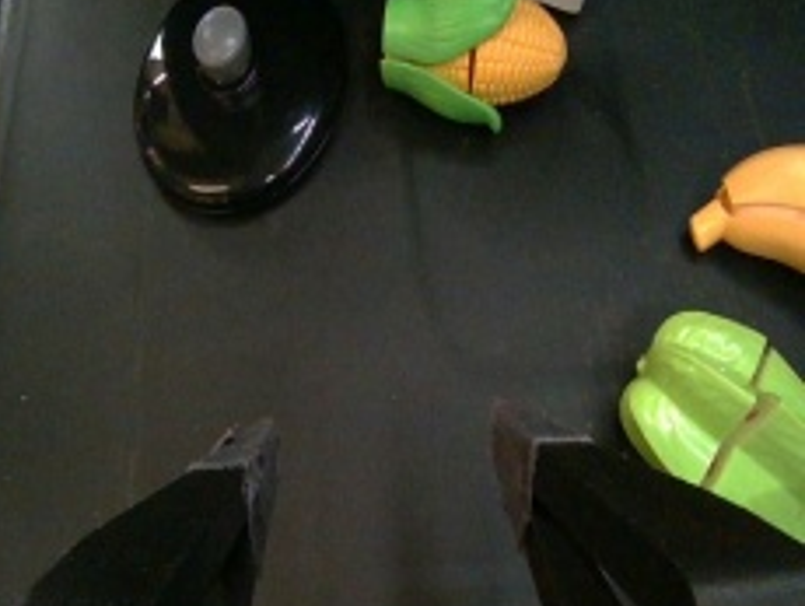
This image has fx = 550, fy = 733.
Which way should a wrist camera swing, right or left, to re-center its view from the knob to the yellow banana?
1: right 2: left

1

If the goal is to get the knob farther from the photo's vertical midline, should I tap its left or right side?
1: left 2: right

2

